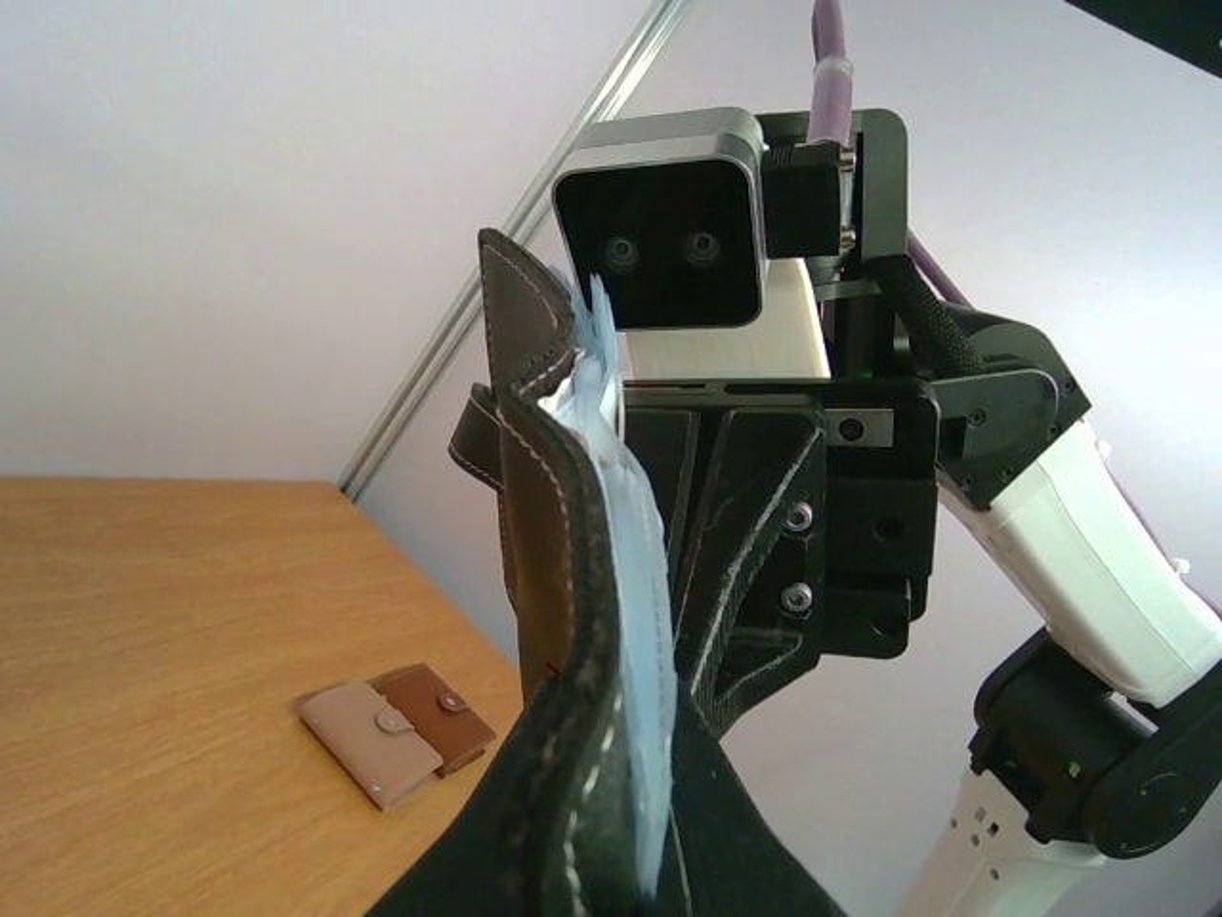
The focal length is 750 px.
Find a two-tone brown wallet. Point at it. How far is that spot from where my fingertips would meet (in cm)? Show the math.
Where the fingertips would meet: at (609, 717), depth ≈ 9.5 cm
Two-tone brown wallet: at (447, 725), depth ≈ 67.5 cm
Forward = object depth - fingertip depth = 67.5 - 9.5 = 58.0 cm
Right of the fingertips ≈ -14.3 cm
Down from the fingertips ≈ 21.3 cm
Distance = √(forward² + right² + down²) = √(58.0² + (-14.3)² + 21.3²) = 63.4 cm
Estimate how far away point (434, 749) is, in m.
0.634
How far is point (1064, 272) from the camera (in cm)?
72.4
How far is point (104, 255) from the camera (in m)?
0.576
